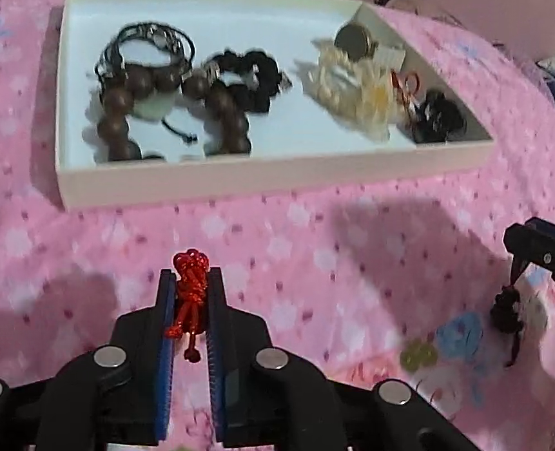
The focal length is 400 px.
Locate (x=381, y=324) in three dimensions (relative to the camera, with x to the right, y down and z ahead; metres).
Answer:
(0.058, 0.054, 0.209)

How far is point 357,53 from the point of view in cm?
34.5

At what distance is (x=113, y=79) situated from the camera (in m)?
0.235

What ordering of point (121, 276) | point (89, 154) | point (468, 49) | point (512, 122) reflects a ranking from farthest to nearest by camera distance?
point (468, 49) > point (512, 122) > point (89, 154) > point (121, 276)

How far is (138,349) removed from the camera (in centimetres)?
7.7

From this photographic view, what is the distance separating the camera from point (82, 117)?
9.14 inches

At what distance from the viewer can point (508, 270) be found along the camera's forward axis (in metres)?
0.264

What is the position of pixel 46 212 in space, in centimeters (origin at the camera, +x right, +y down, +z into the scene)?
(-12.1, -0.5, 18.6)

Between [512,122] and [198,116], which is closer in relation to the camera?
[198,116]

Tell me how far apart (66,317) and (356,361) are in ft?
0.462

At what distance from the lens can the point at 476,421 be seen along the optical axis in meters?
0.186

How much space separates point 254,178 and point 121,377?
0.165 metres

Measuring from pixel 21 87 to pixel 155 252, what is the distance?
0.168 meters

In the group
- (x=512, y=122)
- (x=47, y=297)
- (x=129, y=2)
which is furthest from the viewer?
(x=512, y=122)

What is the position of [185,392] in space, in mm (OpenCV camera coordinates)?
(-37, 73, 160)

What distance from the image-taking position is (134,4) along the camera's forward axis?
1.052 feet

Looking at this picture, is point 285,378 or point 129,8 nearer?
point 285,378

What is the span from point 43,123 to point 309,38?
0.278m

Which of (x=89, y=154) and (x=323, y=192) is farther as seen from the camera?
(x=323, y=192)

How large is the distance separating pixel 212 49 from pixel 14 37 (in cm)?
18.0

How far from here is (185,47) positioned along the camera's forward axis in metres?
0.310

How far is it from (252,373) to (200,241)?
5.48 inches

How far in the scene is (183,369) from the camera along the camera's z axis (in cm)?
16.6
